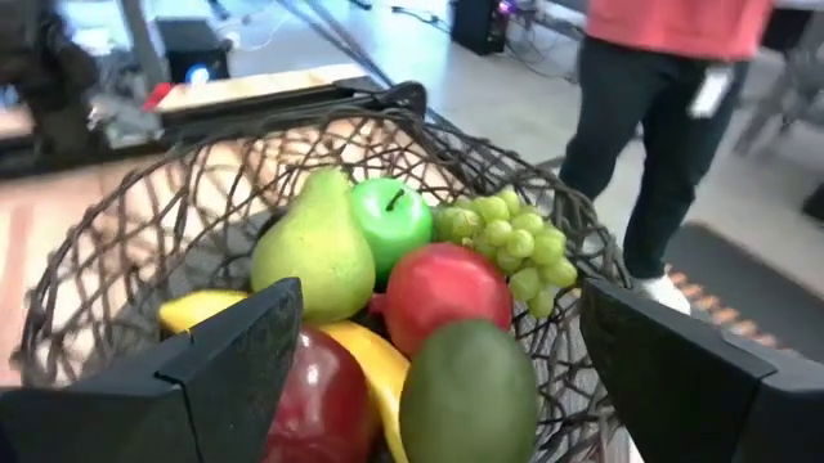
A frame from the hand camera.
**If the two objects switched spots, which would shift left in the camera's view, the pear @ x=313, y=246 or the fruit @ x=470, y=394?
A. the fruit
B. the pear**
A. the fruit

**If a level laser beam moves upward across the image from its bottom, which of the pear @ x=313, y=246 or the yellow banana @ x=384, y=364 does it cross first?
A. the pear
B. the yellow banana**
B. the yellow banana

**If the box drawn around the fruit @ x=470, y=394 is expanded until it covers the pear @ x=313, y=246 too, which vertical edge of the box stays where it was, the left or right one?
A. left
B. right**
B. right

